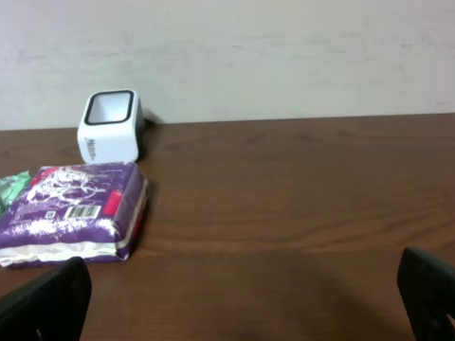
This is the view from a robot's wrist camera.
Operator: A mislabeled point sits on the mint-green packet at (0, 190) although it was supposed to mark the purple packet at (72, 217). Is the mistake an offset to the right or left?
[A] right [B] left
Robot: [B] left
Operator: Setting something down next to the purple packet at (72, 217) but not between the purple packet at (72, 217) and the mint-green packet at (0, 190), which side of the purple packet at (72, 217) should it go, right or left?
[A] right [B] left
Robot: [A] right
